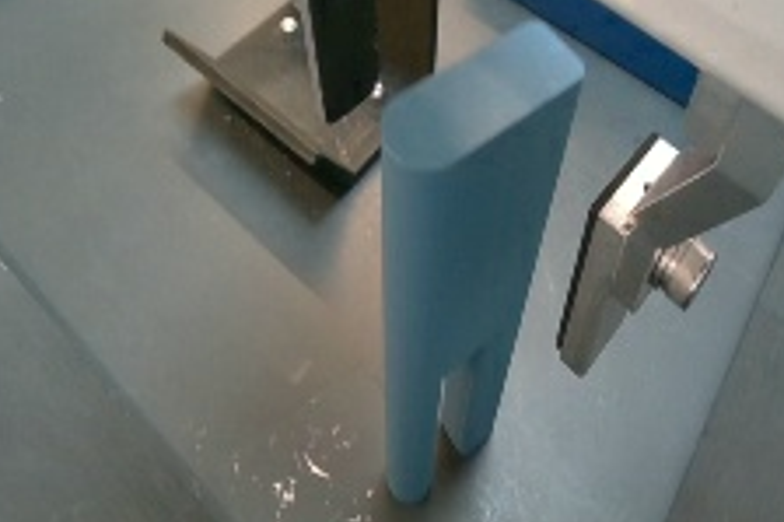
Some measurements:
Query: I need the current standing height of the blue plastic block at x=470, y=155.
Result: 15.1 cm
